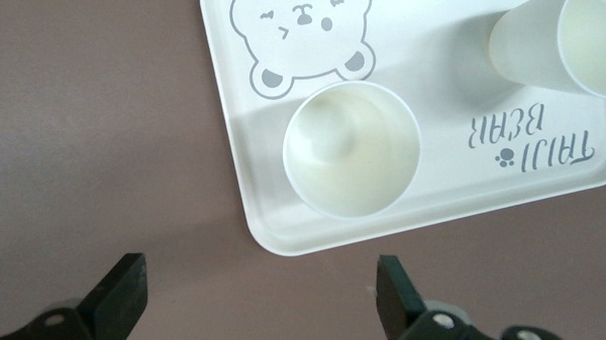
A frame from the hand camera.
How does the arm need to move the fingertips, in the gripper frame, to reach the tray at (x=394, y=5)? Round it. You'd move 9 cm to the right, 14 cm up and 14 cm forward.
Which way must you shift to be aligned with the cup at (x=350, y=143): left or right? Right for the cup at (x=350, y=143).
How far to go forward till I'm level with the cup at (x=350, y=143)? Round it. 14 cm along the approach axis.
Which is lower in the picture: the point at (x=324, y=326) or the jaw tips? In the picture, the point at (x=324, y=326) appears lower than the jaw tips.
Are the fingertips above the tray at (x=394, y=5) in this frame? No.
